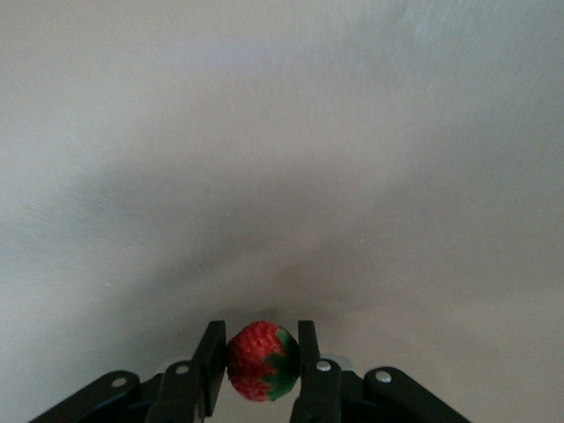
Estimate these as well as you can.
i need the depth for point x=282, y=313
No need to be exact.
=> Looks like 19 centimetres.
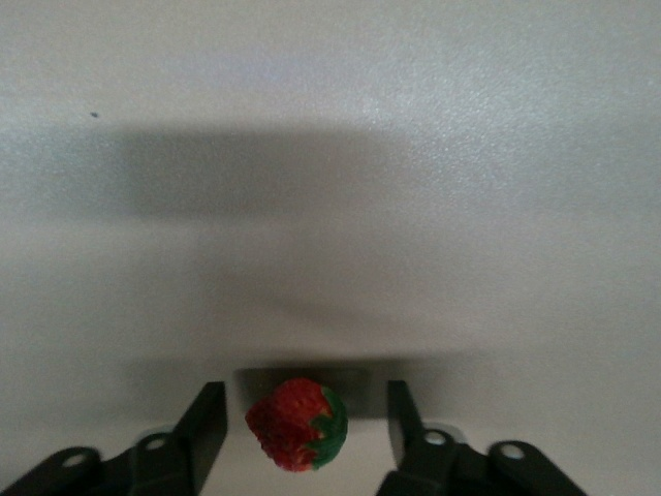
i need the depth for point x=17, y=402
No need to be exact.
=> Looks like 17 centimetres.
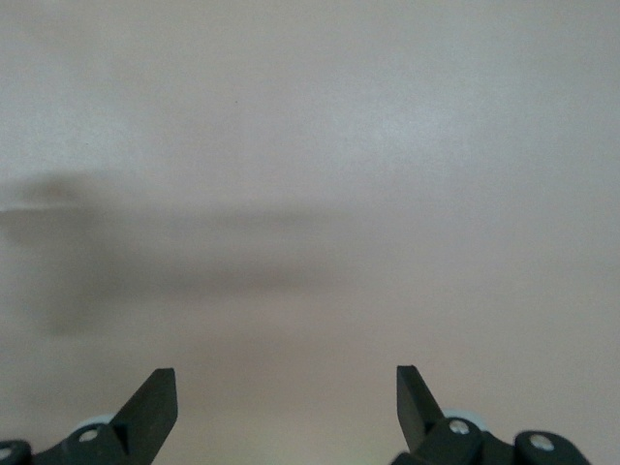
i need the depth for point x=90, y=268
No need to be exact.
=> Looks like 62 centimetres.
